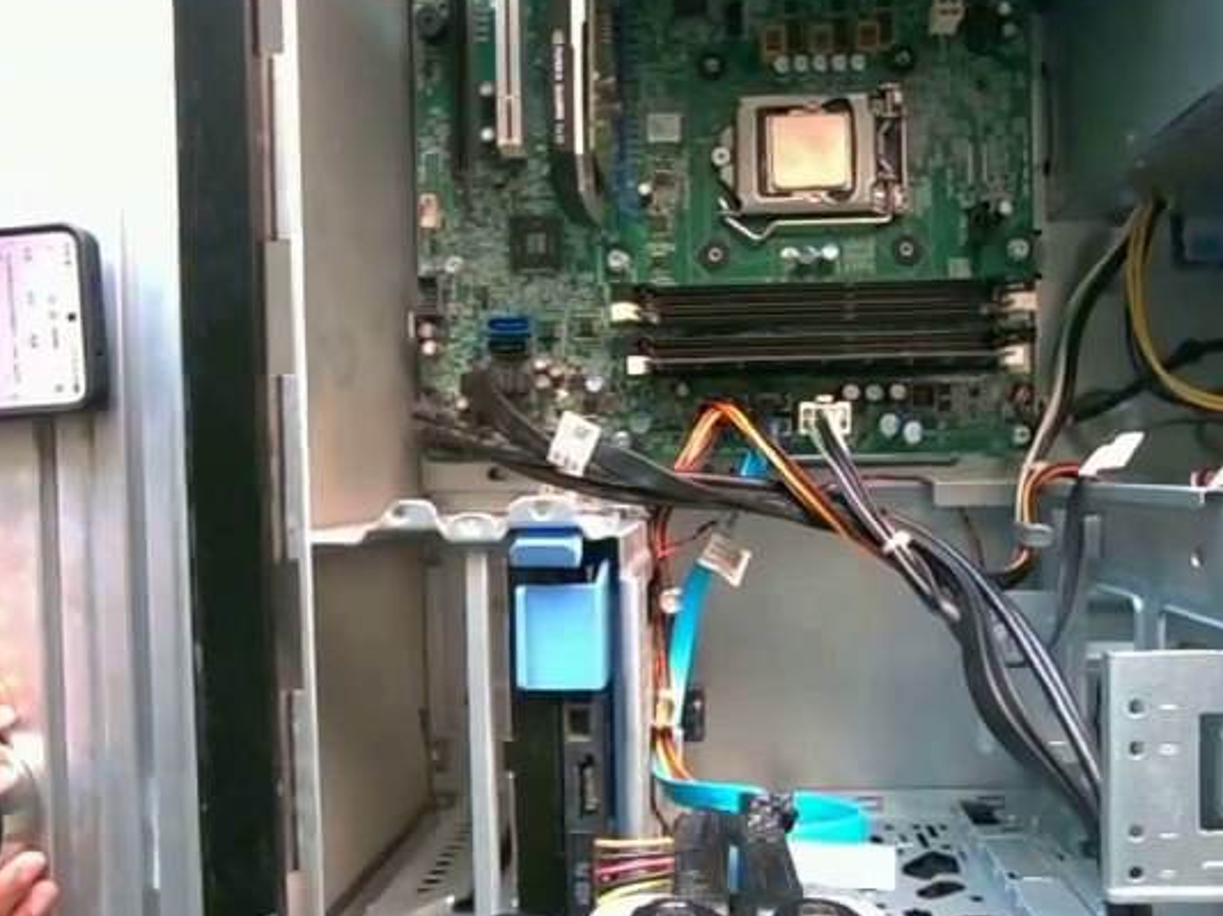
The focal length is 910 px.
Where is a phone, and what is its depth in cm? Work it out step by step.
Pixel: (14, 315)
Opposite edges: (25, 228), (25, 414)
Span in pixels = 414 - 228 = 186 px
Actual span ≈ 7.8 cm
Distance from the camera = focal length · actual span / span in pixels = 910 · 7.8 / 186 = 38.2 cm
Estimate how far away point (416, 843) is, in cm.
33.6
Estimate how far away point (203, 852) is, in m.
0.21
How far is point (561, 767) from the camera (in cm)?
23.0
